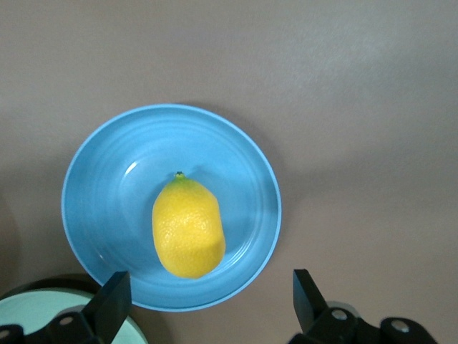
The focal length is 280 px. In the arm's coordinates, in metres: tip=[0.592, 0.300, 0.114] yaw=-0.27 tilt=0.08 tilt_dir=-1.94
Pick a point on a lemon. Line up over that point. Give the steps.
Lemon: at (188, 228)
Spot straight below the gripper: (217, 233)
Gap right in the picture ~ -0.021 m
Gap up in the picture ~ 0.008 m
Picture right, in the arm's axes = (cos(yaw), sin(yaw)) = (cos(-0.27), sin(-0.27)) = (0.964, -0.267)
Picture up, in the arm's axes = (-sin(yaw), cos(yaw)) = (0.267, 0.964)
Move = gap right * picture right + gap up * picture up = -0.021 * (0.964, -0.267) + 0.008 * (0.267, 0.964) = (-0.018, 0.013) m
Target = tip + move = (0.592, 0.300) + (-0.018, 0.013) = (0.574, 0.313) m
Distance to move = sqrt((-0.018)**2 + 0.013**2) = 0.022 m
Lined up already (within 0.02 m)? 0.022 >= 0.02, so no
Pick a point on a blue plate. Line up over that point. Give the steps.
Blue plate: at (108, 194)
Spot straight below the gripper: (217, 233)
Gap right in the picture ~ -0.101 m
Gap up in the picture ~ 0.023 m
Picture right, in the arm's axes = (cos(yaw), sin(yaw)) = (cos(-0.27), sin(-0.27)) = (0.964, -0.267)
Picture up, in the arm's axes = (-sin(yaw), cos(yaw)) = (0.267, 0.964)
Move = gap right * picture right + gap up * picture up = -0.101 * (0.964, -0.267) + 0.023 * (0.267, 0.964) = (-0.091, 0.049) m
Target = tip + move = (0.592, 0.300) + (-0.091, 0.049) = (0.501, 0.349) m
Distance to move = sqrt((-0.091)**2 + 0.049**2) = 0.103 m
Lined up already (within 0.02 m)? 0.103 >= 0.02, so no
